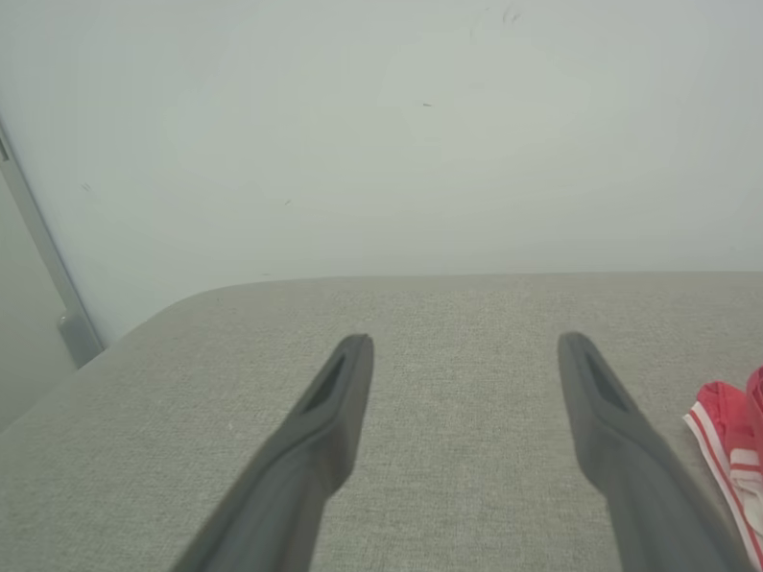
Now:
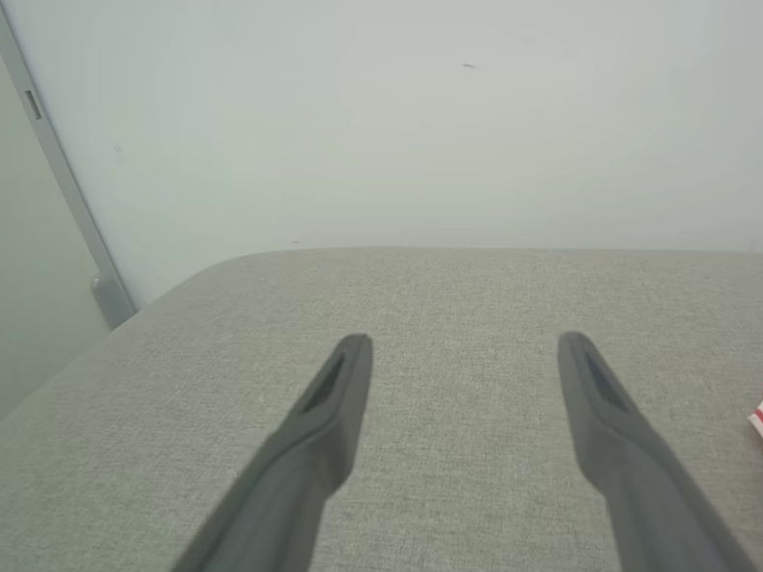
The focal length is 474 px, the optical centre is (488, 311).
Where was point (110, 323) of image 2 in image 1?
[77, 361]
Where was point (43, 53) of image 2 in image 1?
[11, 96]
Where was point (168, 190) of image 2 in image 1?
[136, 227]
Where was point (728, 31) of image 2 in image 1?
[664, 70]
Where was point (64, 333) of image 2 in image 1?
[30, 372]
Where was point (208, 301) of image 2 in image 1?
[178, 335]
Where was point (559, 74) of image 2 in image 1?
[511, 111]
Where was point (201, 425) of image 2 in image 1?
[171, 453]
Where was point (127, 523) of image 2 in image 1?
[101, 547]
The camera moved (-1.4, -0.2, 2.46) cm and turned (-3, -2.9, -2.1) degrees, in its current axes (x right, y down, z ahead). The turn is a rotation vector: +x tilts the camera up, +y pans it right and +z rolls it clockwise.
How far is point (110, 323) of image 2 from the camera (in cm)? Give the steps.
In image 1: (77, 361)
Lens distortion: too large to triangulate
Depth by eye ≈ 77.9 cm
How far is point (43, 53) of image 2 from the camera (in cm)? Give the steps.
In image 1: (11, 96)
Lens distortion: too large to triangulate
Depth by eye ≈ 60.1 cm
